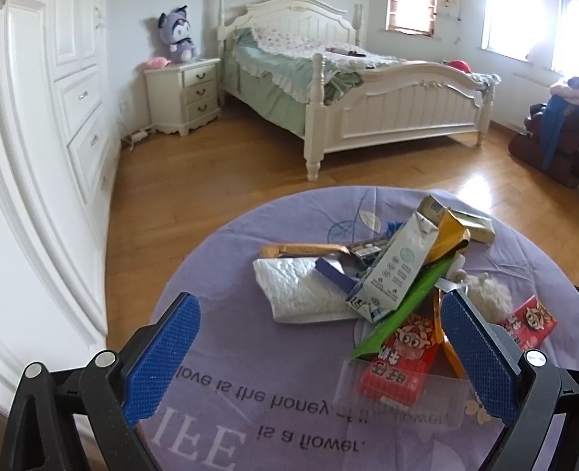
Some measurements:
Operator: how far away is pixel column 492, row 402 from the camera in this shot
A: 0.06 metres B: 0.03 metres C: 0.02 metres
Robot: A
Operator: How far away from the viewer does pixel column 563, row 195 sit?
A: 6.88 metres B: 3.32 metres C: 1.60 metres D: 14.27 metres
Robot: C
Operator: From where this photo was taken, how far away is pixel column 157, row 30?
A: 4.20 metres B: 8.90 metres C: 1.98 metres D: 0.94 metres
Robot: C
Operator: Roughly how far is pixel column 130, row 307 from pixel column 563, row 195 in the actual scene?
A: 1.98 metres B: 2.89 metres
Robot: B
Operator: depth from camera for pixel column 122, row 198
A: 0.40 metres B: 0.79 metres C: 1.57 metres
Robot: C
Operator: Which one is more distant from the lens: pixel column 409, row 22 or pixel column 130, row 307?
A: pixel column 409, row 22 B: pixel column 130, row 307
Robot: A
